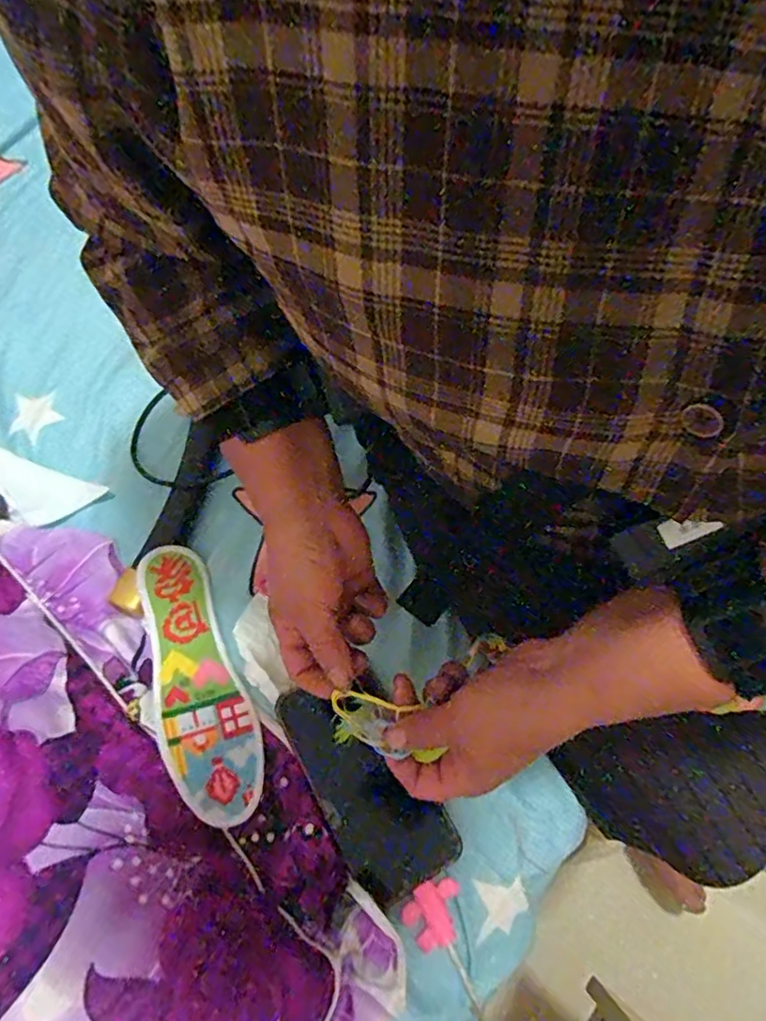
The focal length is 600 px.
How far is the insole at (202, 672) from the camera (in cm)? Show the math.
Edges: (150, 550), (242, 825)
True span across the line of sight ≈ 22.2 cm
Apparent span = sqrt((242 - 150)^2 + (825 - 550)^2) = 290 px
Distance = focal length * true span / apparent span = 600 * 22.2 / 290 = 45.9 cm
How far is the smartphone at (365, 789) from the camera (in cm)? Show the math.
Edges: (287, 692), (427, 881)
True span across the line of sight ≈ 17.0 cm
Apparent span = sqrt((427 - 287)^2 + (881 - 692)^2) = 235 px
Distance = focal length * true span / apparent span = 600 * 17.0 / 235 = 43.4 cm
